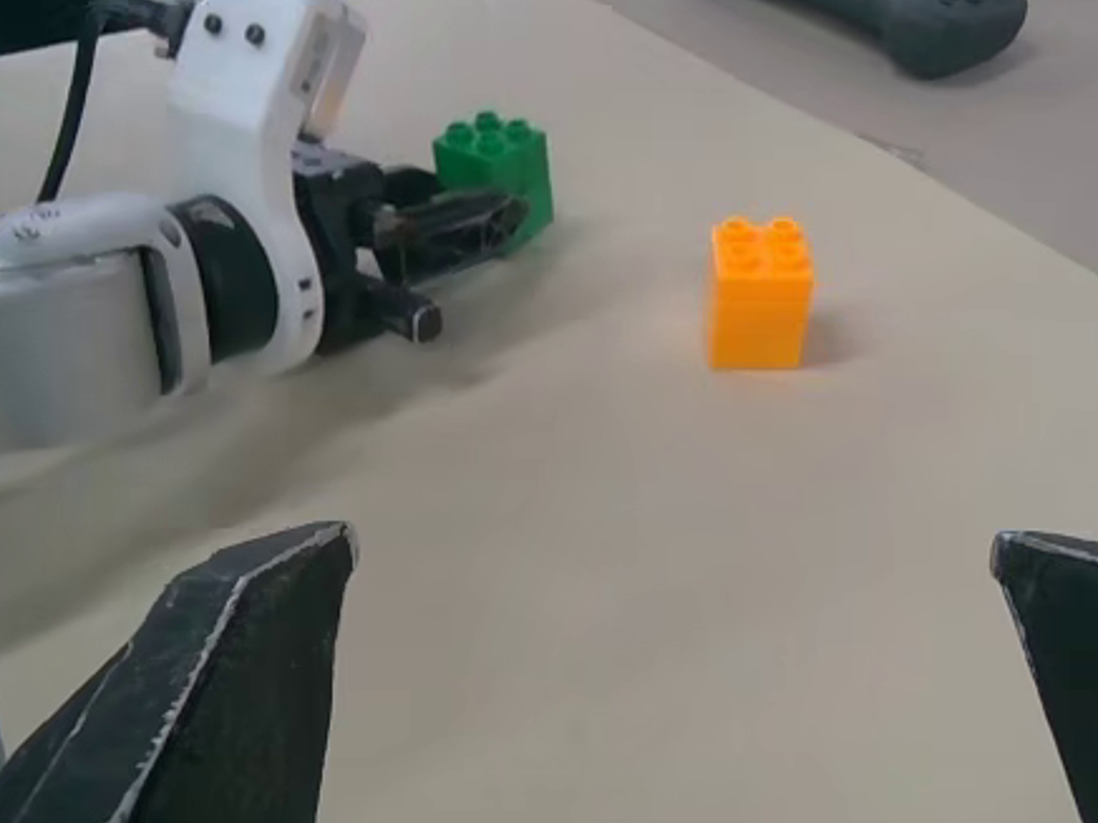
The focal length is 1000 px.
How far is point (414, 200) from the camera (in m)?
0.339
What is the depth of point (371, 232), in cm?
30.6
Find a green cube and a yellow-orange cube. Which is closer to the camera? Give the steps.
Green cube: pixel (487, 152), depth: about 35.9 cm
Yellow-orange cube: pixel (759, 260), depth: about 31.9 cm
Depths: 31.9 < 35.9
Closer: yellow-orange cube
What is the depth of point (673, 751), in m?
0.230
